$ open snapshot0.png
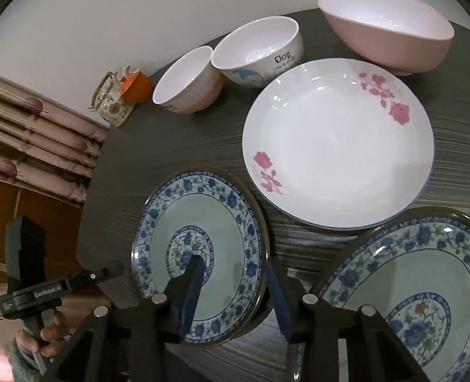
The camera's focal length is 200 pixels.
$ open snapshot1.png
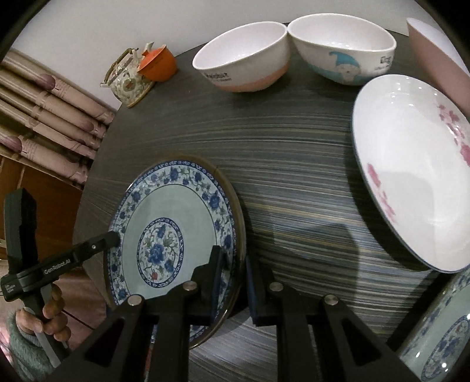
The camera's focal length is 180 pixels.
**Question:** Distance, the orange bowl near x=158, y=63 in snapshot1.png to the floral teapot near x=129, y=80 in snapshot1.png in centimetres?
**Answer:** 9.5 centimeters

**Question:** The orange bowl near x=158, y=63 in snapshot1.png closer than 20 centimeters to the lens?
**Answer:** no

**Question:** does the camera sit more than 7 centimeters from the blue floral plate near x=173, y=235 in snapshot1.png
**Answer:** yes

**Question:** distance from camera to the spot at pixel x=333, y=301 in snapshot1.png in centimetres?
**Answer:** 6.0 centimeters

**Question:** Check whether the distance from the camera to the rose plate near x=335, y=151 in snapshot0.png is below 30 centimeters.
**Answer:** yes

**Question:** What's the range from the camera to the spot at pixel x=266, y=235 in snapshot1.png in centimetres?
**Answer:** 13.5 centimeters

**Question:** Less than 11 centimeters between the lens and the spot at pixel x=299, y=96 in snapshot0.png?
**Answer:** no

